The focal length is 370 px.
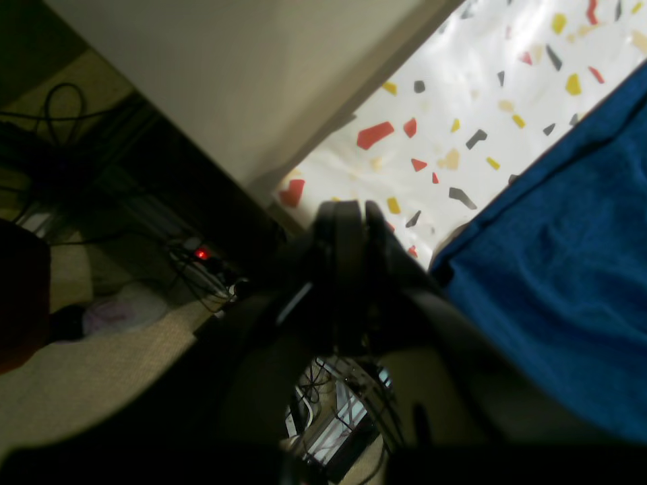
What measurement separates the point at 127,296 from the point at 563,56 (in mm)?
882

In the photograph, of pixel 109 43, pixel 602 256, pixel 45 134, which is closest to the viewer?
pixel 109 43

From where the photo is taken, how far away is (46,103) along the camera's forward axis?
83.3 centimetres

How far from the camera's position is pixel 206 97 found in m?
0.186

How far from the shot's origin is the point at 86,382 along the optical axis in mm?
836

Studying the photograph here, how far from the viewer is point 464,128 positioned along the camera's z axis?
8.01 inches

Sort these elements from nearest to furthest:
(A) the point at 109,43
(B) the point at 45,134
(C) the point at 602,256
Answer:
(A) the point at 109,43 → (C) the point at 602,256 → (B) the point at 45,134

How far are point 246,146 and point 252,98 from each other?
0.025m

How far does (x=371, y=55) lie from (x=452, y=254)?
11.8cm

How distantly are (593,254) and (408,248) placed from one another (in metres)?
0.118

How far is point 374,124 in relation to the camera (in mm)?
186

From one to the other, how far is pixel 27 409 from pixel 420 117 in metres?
1.024

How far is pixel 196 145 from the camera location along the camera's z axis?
0.187 metres

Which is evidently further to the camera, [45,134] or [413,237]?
[45,134]

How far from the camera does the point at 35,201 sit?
757 millimetres

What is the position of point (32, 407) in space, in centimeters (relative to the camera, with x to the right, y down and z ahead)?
(-62.8, 35.9, 81.9)

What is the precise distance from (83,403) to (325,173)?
0.929m

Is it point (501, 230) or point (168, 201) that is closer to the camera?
point (501, 230)

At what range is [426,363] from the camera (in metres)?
0.069

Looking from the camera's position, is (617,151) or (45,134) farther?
(45,134)

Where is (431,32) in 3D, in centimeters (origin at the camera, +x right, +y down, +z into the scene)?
(5.7, -11.0, 19.0)

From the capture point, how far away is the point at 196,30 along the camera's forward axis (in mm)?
185

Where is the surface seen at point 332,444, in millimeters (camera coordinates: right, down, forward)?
(25, 518, 928)
